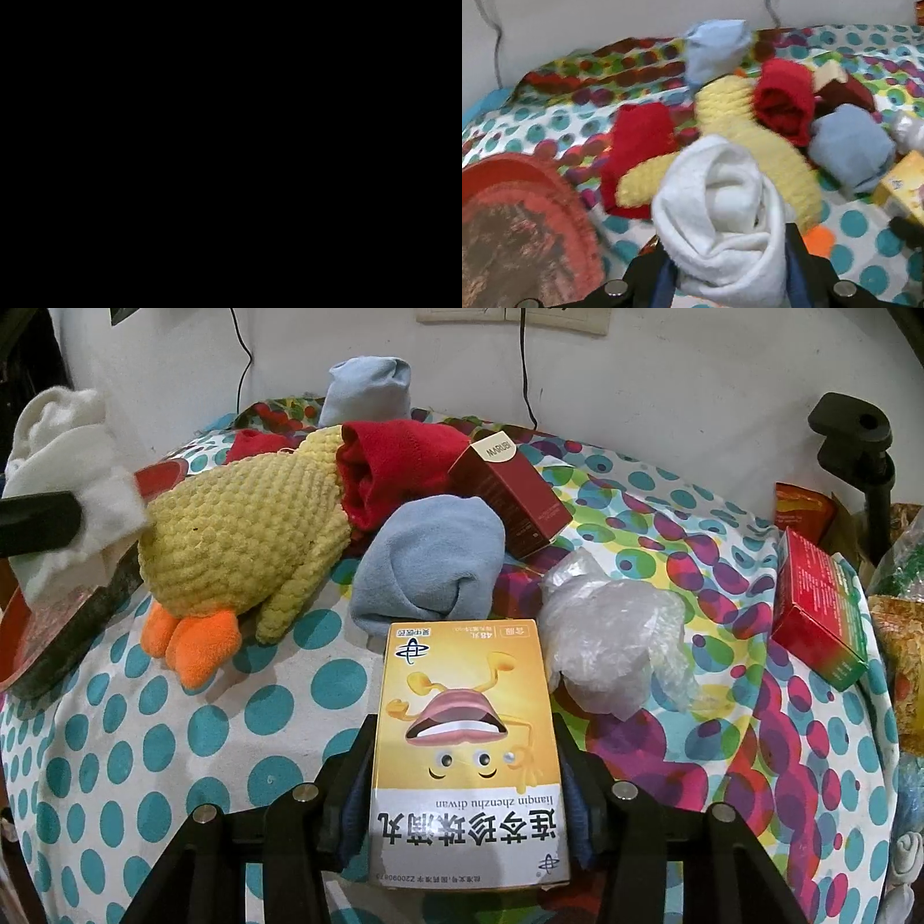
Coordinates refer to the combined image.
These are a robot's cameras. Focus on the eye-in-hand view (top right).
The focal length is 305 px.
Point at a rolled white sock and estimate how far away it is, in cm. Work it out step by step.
Location: (725, 217)
Endpoints: (653, 223), (785, 228)
Span in the image = √((785 − 653)² + (228 − 223)²) = 132 px
True span ≈ 4.1 cm
Distance from the camera = focal length × true span / span in the image = 305 × 4.1 / 132 = 9.5 cm
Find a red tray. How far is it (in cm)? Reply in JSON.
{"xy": [487, 252], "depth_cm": 22.8}
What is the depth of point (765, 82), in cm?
24.2
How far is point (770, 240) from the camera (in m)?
0.089
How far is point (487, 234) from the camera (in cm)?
24.0
